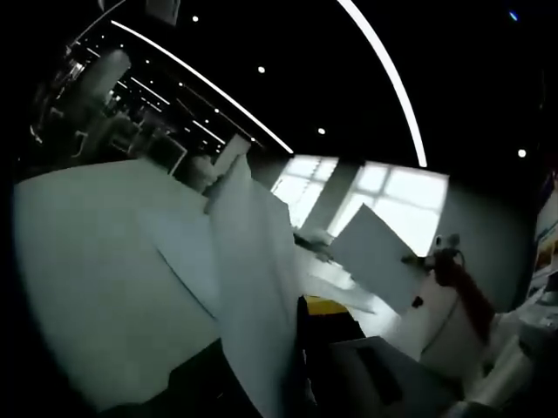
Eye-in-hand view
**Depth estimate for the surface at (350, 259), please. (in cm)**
About 43.9 centimetres from the camera.

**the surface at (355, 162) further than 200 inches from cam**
no

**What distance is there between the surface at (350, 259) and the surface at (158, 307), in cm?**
Somewhere around 42.2 centimetres.

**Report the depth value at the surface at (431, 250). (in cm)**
Estimated at 189.4 centimetres.

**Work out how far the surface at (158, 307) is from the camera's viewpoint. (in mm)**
Roughly 100 millimetres from the viewpoint.

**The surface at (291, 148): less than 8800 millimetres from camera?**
yes

